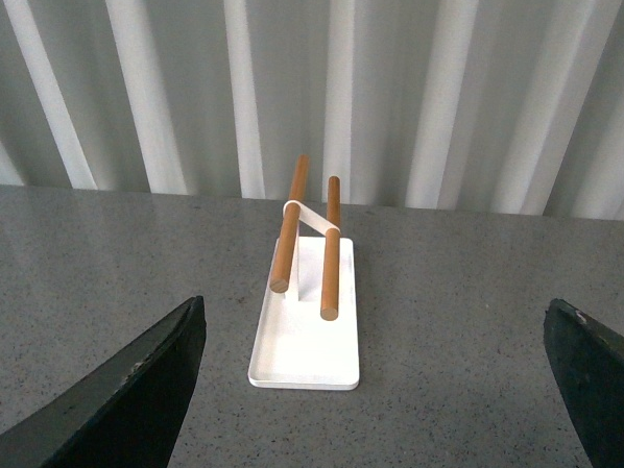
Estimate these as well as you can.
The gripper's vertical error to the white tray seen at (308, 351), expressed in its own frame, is 10.1 inches down.
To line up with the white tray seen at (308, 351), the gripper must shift left.
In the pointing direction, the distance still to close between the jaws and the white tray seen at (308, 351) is 9.1 inches.
